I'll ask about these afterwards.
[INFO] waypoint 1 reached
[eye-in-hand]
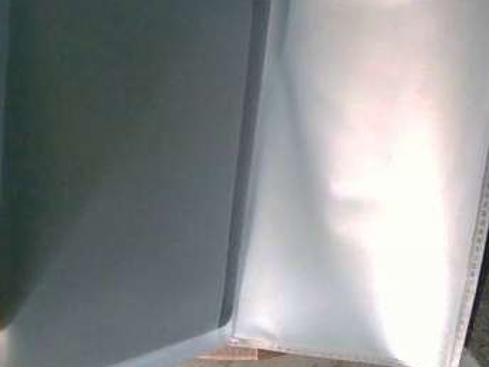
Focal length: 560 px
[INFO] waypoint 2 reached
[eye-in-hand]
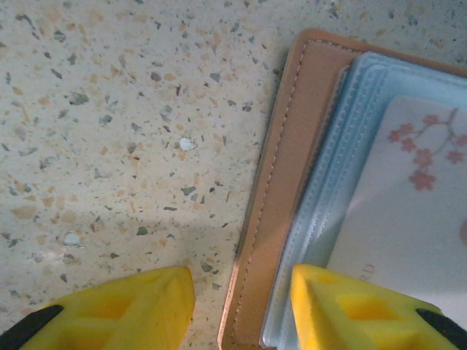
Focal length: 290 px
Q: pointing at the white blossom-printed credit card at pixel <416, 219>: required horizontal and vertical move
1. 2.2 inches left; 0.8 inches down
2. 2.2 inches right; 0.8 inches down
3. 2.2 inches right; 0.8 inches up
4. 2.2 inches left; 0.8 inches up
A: 3.
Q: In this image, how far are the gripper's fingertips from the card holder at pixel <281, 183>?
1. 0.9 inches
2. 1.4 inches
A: 2.
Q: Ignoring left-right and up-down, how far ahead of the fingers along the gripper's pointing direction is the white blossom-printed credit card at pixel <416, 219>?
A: 0.2 inches
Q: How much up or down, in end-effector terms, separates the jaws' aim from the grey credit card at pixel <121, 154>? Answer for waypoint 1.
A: 0.7 inches up
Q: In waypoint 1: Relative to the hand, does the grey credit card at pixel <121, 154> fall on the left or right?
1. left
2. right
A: 1.
